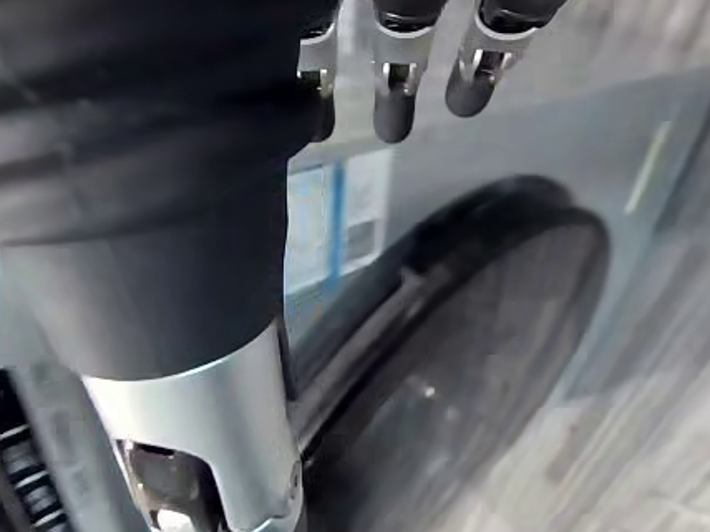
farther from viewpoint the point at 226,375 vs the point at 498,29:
The point at 498,29.
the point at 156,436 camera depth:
9.5 cm.
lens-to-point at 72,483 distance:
18.1 cm.
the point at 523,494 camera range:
94.9 cm.
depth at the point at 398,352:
26.2 cm.
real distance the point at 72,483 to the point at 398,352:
15.4 cm.
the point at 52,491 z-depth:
17.7 cm.
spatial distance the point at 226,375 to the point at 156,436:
2.1 cm.
